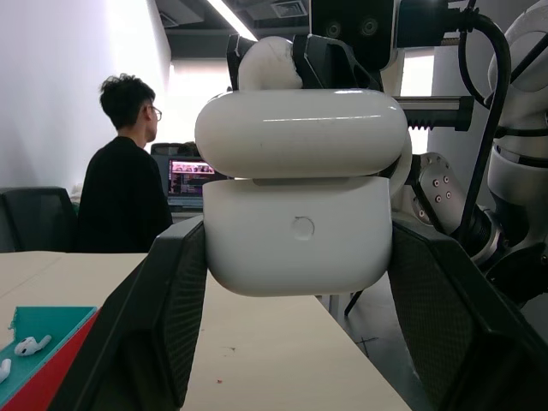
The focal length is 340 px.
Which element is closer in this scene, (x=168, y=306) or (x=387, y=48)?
(x=168, y=306)

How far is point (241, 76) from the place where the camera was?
0.323 ft

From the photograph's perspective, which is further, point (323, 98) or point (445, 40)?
point (445, 40)

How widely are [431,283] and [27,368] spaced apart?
352 mm

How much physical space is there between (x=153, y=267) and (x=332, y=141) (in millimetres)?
48

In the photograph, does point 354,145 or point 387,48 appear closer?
point 354,145

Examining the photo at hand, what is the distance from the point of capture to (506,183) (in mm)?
295

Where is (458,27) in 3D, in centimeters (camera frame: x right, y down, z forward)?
(9.3, -8.9, 16.5)

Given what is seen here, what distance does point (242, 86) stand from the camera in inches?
3.91

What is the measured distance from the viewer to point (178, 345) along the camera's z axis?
6.7cm

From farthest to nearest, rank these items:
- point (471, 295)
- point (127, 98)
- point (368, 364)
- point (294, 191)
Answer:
point (127, 98) → point (368, 364) → point (294, 191) → point (471, 295)

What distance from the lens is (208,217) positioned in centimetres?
8.9

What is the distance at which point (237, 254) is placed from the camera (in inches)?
3.36

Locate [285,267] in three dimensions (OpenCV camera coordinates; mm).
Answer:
(3, 15, 85)

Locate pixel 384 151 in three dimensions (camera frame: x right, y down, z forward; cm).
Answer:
(2.7, -1.3, 8.0)

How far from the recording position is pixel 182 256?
7.4 cm

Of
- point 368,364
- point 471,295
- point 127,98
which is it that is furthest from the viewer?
point 127,98

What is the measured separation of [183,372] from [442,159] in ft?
0.935

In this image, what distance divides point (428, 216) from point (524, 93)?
12.0cm

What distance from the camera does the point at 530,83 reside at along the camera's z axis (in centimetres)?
25.5

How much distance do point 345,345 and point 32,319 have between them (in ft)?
1.036

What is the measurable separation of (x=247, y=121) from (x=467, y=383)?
6.9cm

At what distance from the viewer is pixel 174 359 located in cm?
6.5
